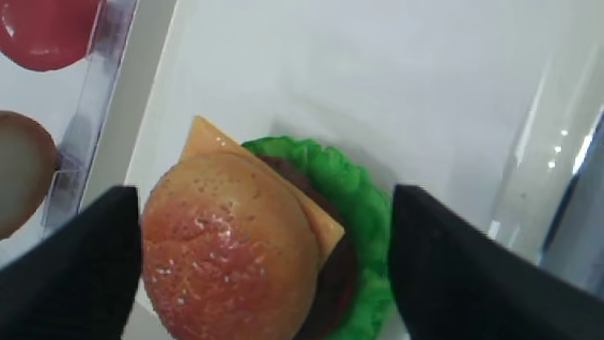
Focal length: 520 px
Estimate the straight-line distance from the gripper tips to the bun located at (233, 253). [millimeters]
About 77 millimetres straight-line.
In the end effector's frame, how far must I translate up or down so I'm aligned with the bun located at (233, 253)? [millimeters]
It's 52 millimetres down.
